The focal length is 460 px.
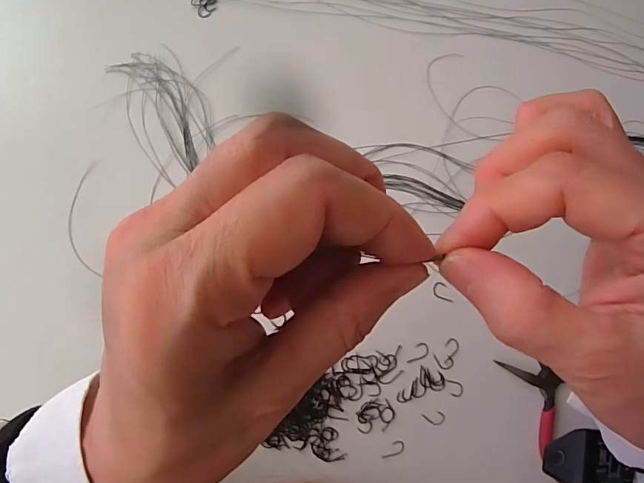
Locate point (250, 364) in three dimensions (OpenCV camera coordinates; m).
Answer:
(-0.017, 0.029, 0.105)

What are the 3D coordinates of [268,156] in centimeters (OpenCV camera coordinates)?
(-1.2, -1.9, 10.3)

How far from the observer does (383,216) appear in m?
0.102

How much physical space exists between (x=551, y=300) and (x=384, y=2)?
23.8 cm

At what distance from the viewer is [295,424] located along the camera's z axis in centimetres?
25.1

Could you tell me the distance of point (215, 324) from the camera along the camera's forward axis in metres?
0.087

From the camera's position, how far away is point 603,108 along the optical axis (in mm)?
125

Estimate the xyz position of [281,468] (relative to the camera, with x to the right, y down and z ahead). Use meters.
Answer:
(-0.024, 0.137, 0.250)

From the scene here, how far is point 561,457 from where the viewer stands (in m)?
0.208

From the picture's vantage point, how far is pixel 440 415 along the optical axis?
262 mm

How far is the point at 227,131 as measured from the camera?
0.847ft

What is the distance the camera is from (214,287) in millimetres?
85

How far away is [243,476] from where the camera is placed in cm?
24.9
